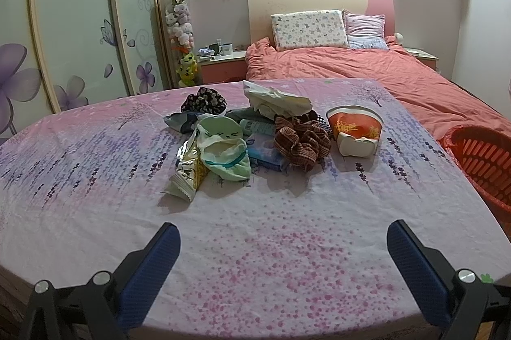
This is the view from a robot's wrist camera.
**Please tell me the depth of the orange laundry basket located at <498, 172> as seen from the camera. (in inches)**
Roughly 16.8 in

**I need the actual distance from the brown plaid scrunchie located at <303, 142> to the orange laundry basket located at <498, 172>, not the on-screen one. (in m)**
Roughly 0.492 m

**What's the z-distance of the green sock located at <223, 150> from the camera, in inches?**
Roughly 13.3 in

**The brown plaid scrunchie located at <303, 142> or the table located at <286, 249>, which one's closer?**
The table

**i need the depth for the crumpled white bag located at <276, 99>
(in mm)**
Roughly 340 mm

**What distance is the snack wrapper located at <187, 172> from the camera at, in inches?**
Roughly 11.8 in

